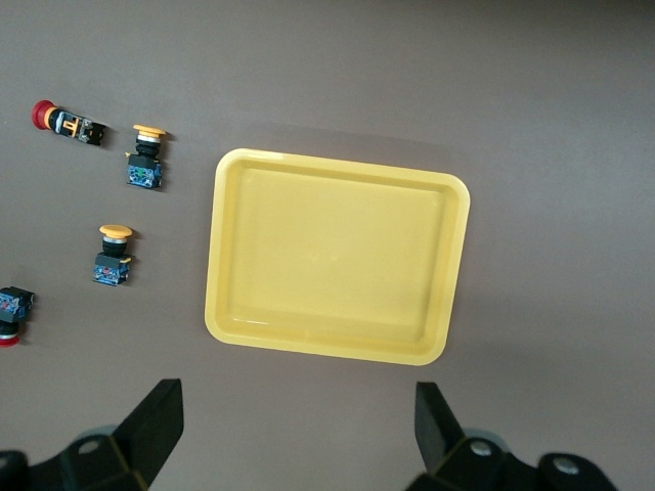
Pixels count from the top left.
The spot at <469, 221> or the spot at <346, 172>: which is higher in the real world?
The spot at <346, 172> is higher.
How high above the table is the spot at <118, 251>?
It's 19 mm up.
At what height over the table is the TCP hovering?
The drop is 393 mm.
